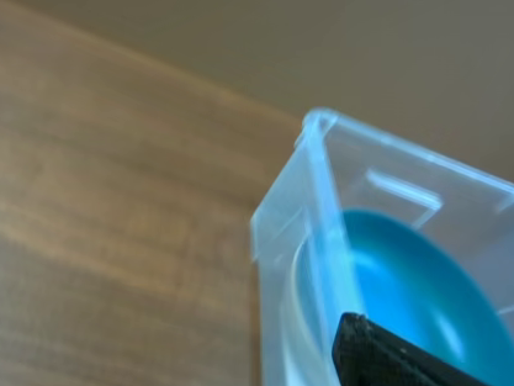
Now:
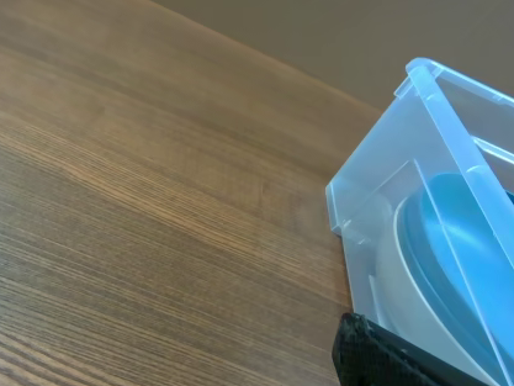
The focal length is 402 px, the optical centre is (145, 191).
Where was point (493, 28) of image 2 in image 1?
[403, 56]
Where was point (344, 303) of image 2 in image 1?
[255, 332]
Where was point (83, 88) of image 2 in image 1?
[23, 145]
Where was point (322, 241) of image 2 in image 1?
[241, 273]
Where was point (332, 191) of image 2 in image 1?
[255, 223]
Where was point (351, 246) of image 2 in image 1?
[266, 275]
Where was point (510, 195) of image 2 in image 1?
[400, 224]
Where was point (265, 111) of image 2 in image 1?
[199, 145]
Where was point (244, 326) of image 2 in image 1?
[162, 364]
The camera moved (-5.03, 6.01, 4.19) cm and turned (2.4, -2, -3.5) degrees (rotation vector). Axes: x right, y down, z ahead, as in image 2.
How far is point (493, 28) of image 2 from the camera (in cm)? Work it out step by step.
Match in image 1: (403, 56)
Lens distortion: too large to triangulate
Depth ≈ 48.1 cm
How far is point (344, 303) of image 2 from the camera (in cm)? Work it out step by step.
Match in image 1: (255, 332)
Lens distortion: small
Corrected for the turn = (255, 332) rotated by (-2.4, 2, 3.5) degrees = (263, 360)
Parallax in x = 263 - 344 = -81 px
Pixels from centre = 263 - 145 = 118 px
Depth = (focal length · move right - pixels from centre · move ahead) / parallax = (402 · (-5.03) - 118 · 4.19) / (-81) = (-2022.06 - 494.42) / (-81) = -2516.48 / (-81) = 31.1 cm
